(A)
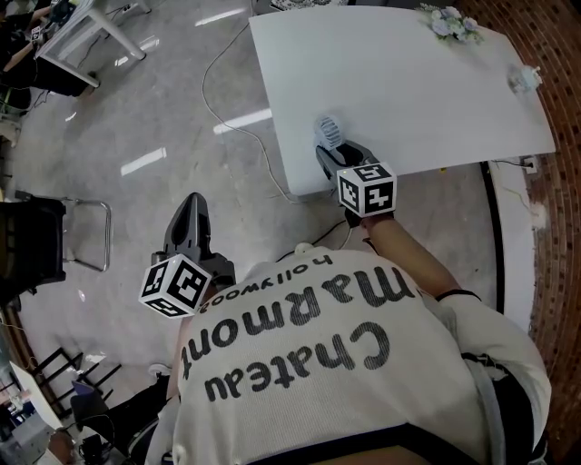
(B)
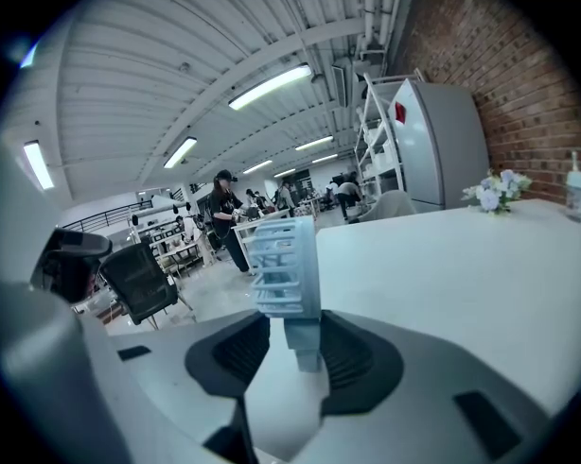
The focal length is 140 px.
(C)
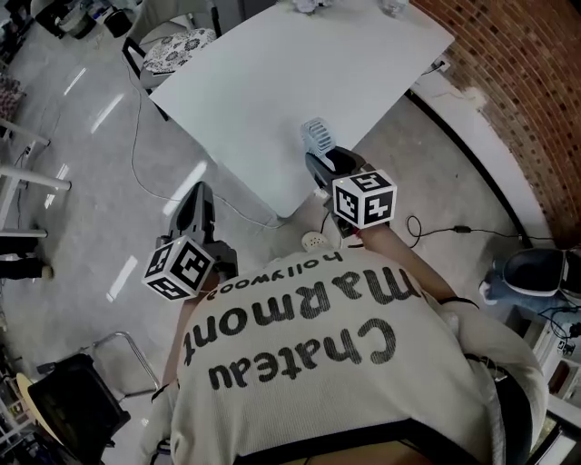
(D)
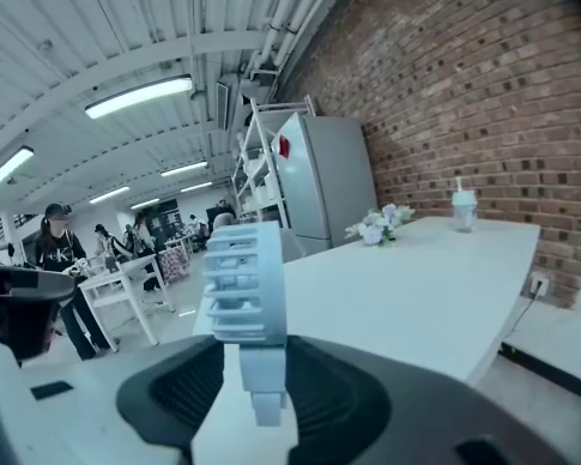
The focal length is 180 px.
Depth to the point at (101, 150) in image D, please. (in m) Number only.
2.15

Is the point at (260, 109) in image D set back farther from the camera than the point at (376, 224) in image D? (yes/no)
yes

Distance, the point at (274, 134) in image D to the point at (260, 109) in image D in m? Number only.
0.47

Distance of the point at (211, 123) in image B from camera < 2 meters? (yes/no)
no

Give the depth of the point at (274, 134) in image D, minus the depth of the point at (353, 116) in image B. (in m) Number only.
-1.75

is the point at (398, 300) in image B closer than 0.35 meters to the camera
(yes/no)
yes

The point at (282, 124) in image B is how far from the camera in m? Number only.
3.30

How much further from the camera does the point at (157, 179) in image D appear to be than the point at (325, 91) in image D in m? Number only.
2.29

